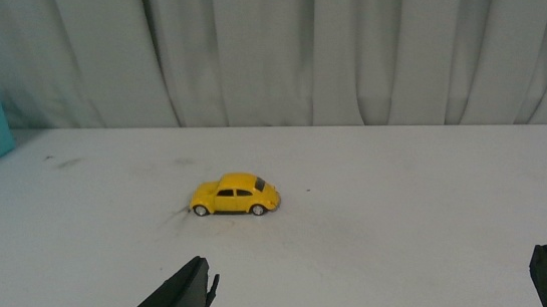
[request] Is the teal box at <7, 143> positioned on the right or on the left of the car, as seen in the image?
[reply] Left.
[request] Does the car need to move down or up in the image so that it reaches the teal box at <7, 143>?
[reply] Up.
[request] Based on the image, is the car more than 3 inches across? (Y/N)
[reply] N.
